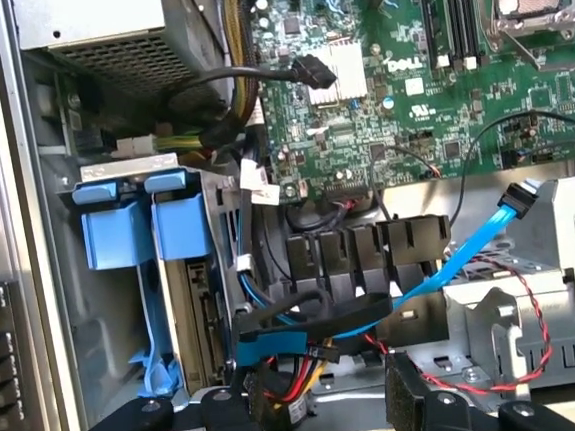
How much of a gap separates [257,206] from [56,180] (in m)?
0.121

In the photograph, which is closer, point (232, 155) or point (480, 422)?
point (480, 422)

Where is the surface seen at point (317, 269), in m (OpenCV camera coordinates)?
(0.018, 0.033, 0.241)

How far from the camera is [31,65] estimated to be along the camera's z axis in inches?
6.79

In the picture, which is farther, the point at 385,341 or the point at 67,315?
the point at 385,341

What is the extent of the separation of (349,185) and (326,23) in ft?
0.420

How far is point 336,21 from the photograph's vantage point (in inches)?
11.96

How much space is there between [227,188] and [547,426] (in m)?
0.188

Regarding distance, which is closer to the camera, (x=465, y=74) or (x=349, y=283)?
(x=349, y=283)

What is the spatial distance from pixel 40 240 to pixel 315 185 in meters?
0.197

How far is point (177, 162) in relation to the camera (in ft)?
0.576

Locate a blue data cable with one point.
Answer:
(471, 247)

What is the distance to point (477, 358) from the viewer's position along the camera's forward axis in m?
0.225

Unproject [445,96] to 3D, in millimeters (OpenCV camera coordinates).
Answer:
(124, -94, 306)

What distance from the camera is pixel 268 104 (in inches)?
12.19

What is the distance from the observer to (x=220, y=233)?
0.647 ft

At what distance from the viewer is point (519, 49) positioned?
272 millimetres

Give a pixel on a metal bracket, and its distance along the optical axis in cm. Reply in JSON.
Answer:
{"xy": [572, 237], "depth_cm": 22.8}

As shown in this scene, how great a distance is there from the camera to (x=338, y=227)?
319mm
